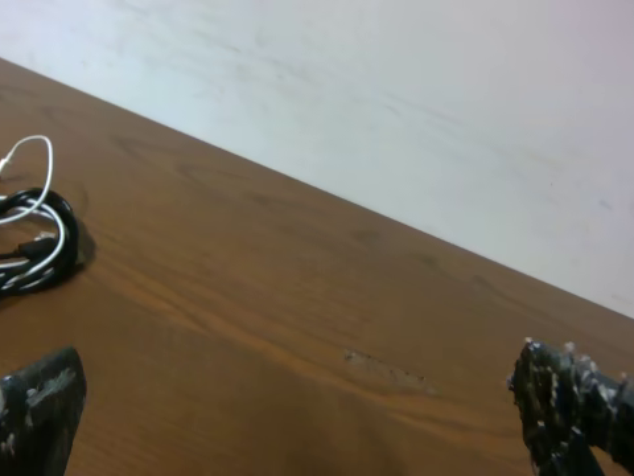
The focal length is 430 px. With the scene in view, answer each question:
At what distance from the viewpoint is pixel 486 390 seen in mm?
378

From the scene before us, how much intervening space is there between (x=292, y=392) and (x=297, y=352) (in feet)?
0.127

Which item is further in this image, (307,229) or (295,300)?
(307,229)

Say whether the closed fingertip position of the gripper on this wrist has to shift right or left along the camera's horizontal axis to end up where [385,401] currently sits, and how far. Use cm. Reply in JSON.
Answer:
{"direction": "right", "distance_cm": 5.7}

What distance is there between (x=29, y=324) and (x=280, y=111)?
1.335ft

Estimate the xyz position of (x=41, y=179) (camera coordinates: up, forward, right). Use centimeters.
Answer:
(5.8, 40.6, -27.3)

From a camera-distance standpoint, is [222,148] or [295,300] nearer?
[295,300]

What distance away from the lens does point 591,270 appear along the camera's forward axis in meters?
0.600

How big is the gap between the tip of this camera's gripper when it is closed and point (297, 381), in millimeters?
230

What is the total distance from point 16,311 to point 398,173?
460 mm

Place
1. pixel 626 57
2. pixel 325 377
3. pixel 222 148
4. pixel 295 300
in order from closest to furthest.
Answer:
pixel 325 377 → pixel 295 300 → pixel 626 57 → pixel 222 148

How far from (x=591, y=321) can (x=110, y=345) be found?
56.4cm

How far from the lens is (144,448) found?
23.4cm

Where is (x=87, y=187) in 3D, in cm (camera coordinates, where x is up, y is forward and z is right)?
(5.2, 42.3, -23.5)

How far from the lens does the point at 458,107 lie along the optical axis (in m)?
0.536

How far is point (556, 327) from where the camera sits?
1.708 ft

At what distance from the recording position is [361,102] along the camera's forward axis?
554mm

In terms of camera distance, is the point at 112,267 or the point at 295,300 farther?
the point at 295,300

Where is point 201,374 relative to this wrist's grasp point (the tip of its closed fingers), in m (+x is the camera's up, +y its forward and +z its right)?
(-0.059, 0.193, -0.073)

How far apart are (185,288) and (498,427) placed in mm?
275

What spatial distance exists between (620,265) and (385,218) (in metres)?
0.314

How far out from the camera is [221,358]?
305 millimetres

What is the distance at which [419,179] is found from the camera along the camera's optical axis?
584 millimetres

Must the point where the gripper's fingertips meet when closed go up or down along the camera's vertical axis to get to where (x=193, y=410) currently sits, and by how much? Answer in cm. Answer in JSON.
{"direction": "down", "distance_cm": 7.4}

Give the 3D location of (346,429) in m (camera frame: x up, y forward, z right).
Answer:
(-0.130, 0.294, 0.020)

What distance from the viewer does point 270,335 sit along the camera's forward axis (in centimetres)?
34.2

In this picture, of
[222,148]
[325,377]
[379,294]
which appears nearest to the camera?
[325,377]
